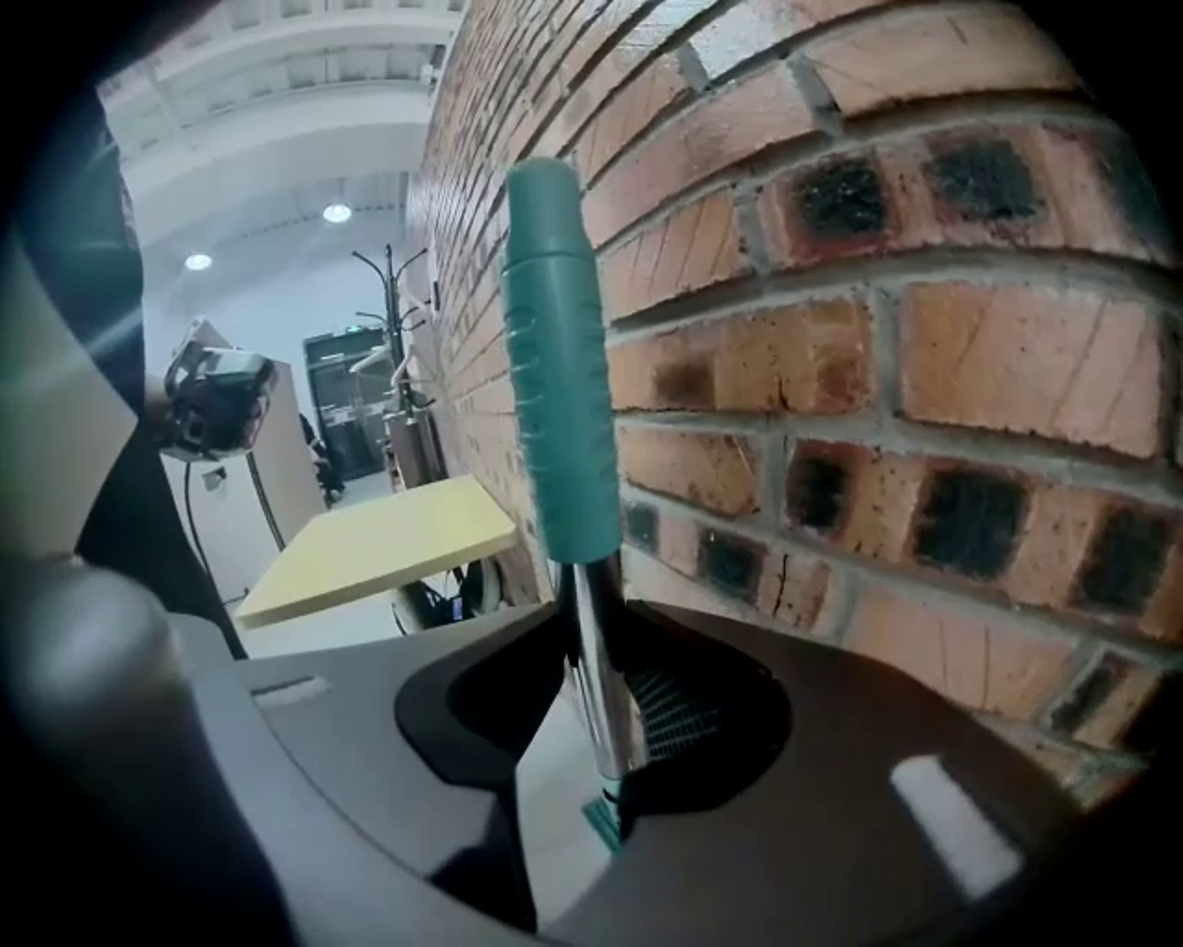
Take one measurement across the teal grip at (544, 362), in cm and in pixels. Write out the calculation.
Actual size ≈ 2.7 cm
Endpoints: (511, 365), (604, 357)
Apparent size = √((604 - 511)² + (365 - 357)²) = 93 px
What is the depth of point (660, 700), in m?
0.078
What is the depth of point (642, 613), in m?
0.093
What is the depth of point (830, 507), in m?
0.100
